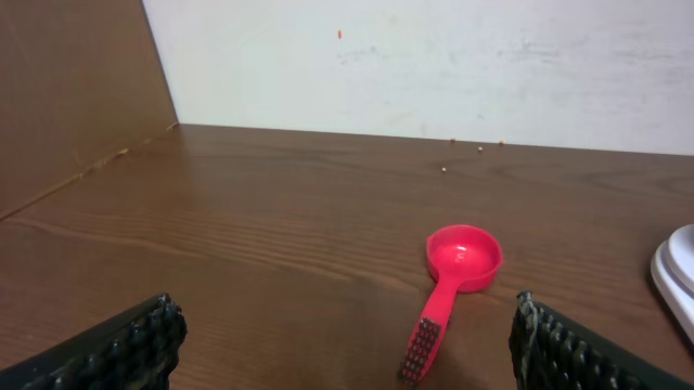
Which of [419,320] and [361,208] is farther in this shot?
[361,208]

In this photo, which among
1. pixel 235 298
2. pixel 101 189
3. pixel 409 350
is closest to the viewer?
pixel 409 350

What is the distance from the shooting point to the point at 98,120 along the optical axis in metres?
0.549

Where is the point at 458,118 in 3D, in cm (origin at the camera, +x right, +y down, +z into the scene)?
(17.6, -12.5, 57.1)

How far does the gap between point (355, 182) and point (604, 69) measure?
384 mm

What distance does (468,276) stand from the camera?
313 millimetres

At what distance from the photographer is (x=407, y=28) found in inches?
20.67

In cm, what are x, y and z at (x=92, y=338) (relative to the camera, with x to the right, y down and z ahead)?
(-5.1, 2.8, 6.9)

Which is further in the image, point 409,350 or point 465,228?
point 465,228

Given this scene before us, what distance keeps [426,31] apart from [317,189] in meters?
0.287

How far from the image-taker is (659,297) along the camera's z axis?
0.295 meters

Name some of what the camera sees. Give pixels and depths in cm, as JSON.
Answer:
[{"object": "scoop", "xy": [445, 293], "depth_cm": 28.9}]

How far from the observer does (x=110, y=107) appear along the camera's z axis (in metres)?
0.567

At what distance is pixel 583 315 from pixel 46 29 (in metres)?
0.708

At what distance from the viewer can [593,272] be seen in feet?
1.062

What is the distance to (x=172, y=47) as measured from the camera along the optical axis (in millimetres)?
633

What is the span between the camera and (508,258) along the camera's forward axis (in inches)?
13.52

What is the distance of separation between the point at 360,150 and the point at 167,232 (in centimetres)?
30.6
